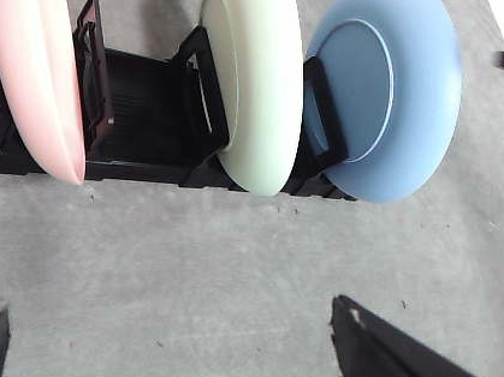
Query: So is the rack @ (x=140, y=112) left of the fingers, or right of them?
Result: Left, as far as I can tell.
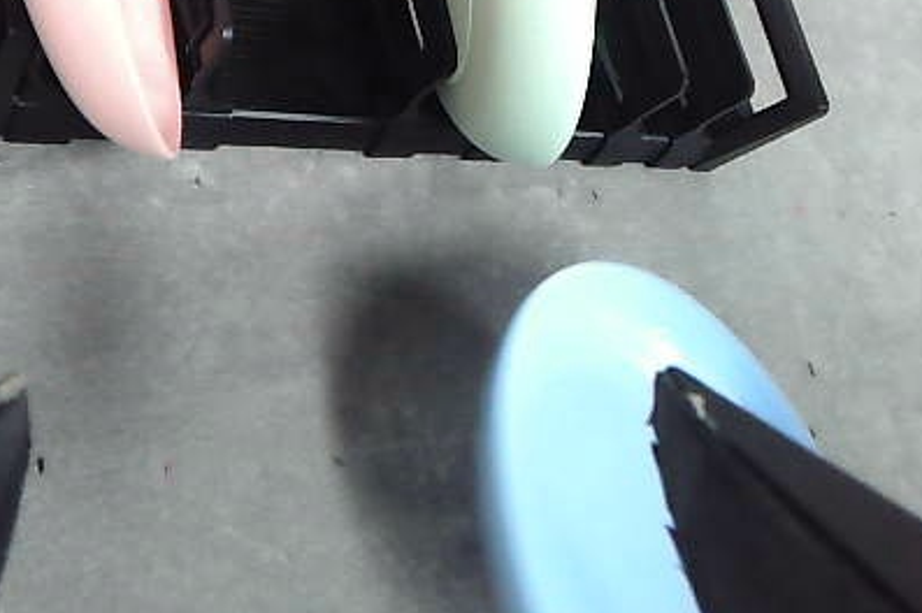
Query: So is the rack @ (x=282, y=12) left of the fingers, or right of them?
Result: Left, as far as I can tell.
